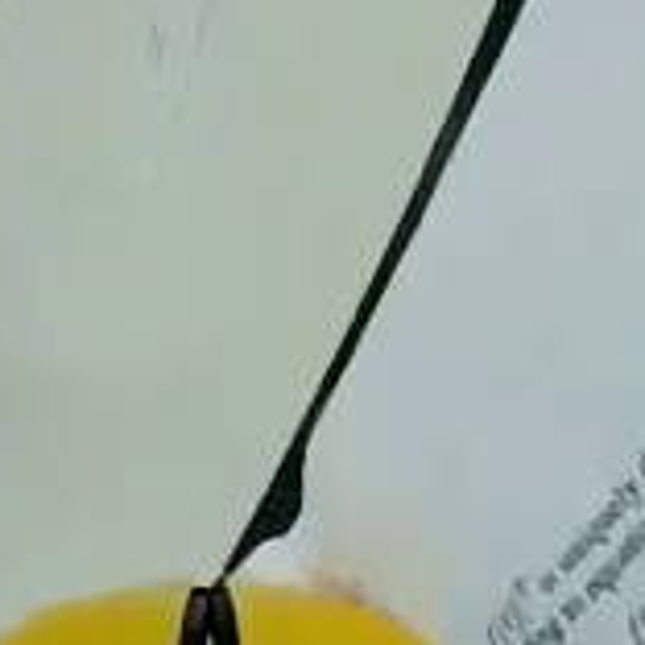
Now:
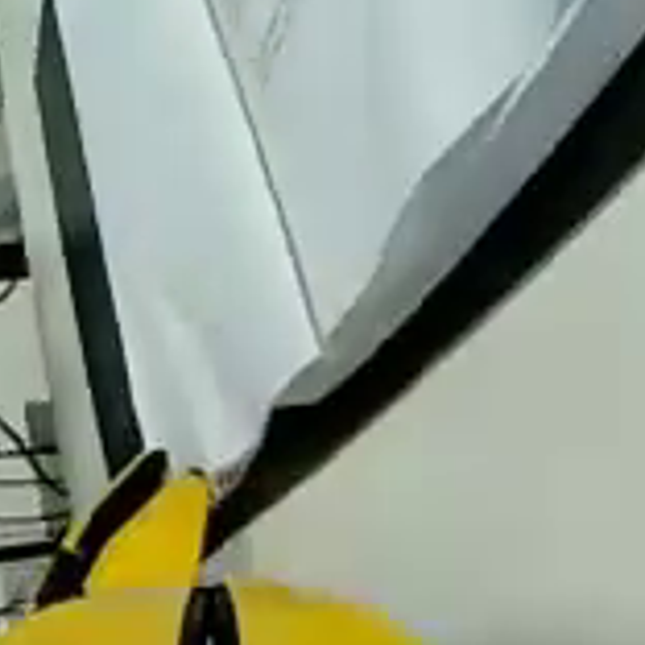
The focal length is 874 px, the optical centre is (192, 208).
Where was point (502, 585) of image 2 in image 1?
out of view
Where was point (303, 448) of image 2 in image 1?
out of view
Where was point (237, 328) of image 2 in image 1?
out of view
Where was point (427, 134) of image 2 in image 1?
out of view
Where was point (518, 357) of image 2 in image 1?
out of view
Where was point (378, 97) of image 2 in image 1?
out of view
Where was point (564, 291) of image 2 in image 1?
out of view
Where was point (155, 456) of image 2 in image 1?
out of view
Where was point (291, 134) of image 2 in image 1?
out of view
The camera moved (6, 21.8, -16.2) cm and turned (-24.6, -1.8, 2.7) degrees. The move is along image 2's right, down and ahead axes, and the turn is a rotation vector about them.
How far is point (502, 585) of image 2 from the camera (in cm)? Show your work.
In image 1: out of view, so can't triangulate
Depth: about 12.3 cm
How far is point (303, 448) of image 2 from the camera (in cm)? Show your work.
In image 1: out of view, so can't triangulate
Depth: about 19.5 cm
